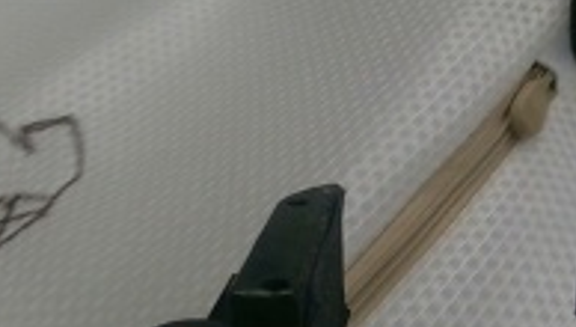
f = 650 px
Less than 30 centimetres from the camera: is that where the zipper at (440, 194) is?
Yes

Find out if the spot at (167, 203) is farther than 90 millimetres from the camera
Yes

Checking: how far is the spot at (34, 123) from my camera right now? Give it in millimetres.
228

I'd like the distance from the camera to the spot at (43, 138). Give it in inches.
8.8

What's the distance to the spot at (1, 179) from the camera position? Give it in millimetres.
210

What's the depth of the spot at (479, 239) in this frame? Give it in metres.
0.153

